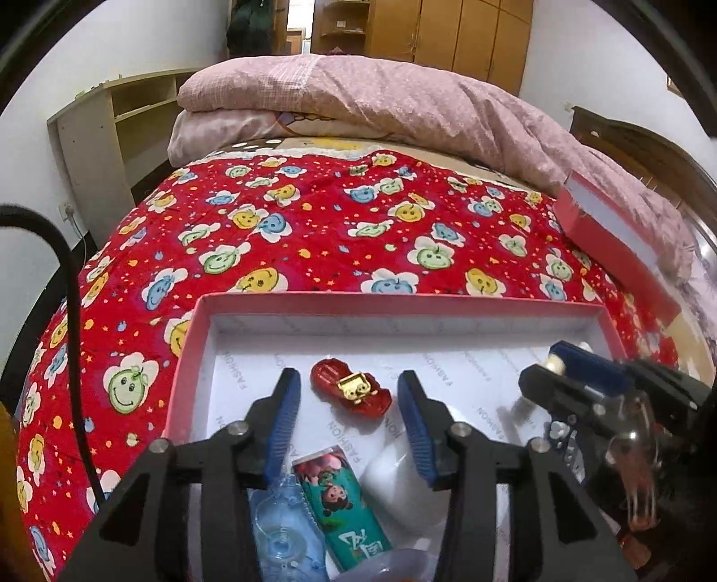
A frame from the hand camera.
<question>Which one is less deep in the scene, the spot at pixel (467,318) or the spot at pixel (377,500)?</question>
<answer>The spot at pixel (377,500).</answer>
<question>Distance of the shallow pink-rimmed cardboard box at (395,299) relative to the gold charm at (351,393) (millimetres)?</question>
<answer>48 millimetres.</answer>
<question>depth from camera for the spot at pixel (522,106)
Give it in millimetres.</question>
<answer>471 millimetres.</answer>
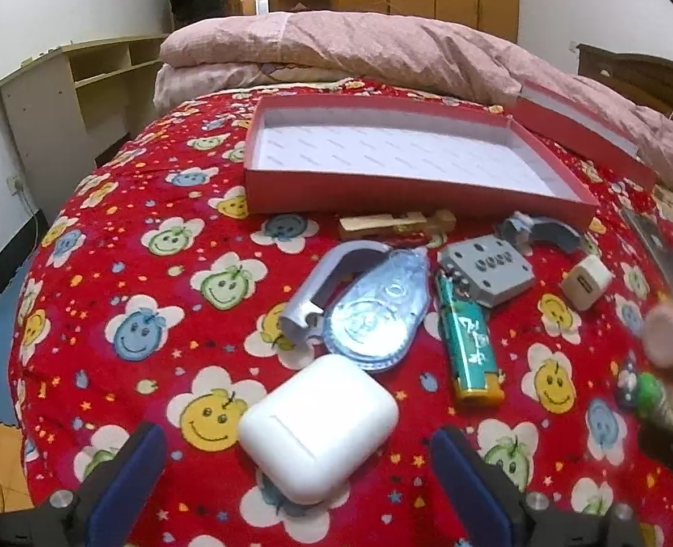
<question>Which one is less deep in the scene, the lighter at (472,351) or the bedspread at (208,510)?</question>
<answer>The bedspread.</answer>
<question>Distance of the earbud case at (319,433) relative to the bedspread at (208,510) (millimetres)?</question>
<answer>51 millimetres.</answer>
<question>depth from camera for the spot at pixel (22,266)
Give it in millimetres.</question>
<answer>957 millimetres.</answer>
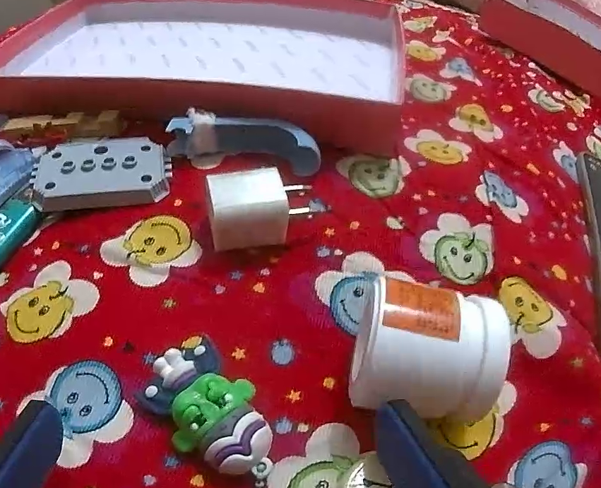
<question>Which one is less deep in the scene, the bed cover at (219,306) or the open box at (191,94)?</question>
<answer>The bed cover.</answer>
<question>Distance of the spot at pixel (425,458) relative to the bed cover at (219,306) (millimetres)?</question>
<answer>94 millimetres.</answer>
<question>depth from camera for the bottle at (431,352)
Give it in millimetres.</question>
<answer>114 millimetres.</answer>
